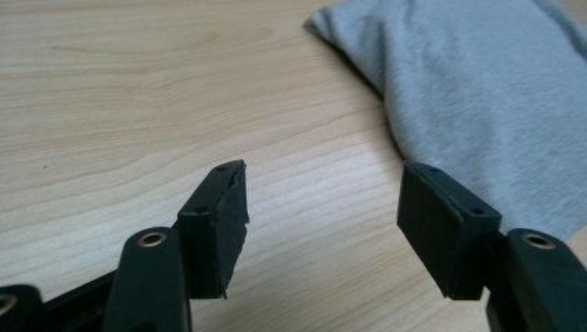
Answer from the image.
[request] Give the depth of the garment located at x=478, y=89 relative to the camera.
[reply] 17.5 cm.
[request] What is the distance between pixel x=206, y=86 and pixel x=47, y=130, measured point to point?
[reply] 8.5 cm.
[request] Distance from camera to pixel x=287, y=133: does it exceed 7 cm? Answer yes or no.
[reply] Yes.
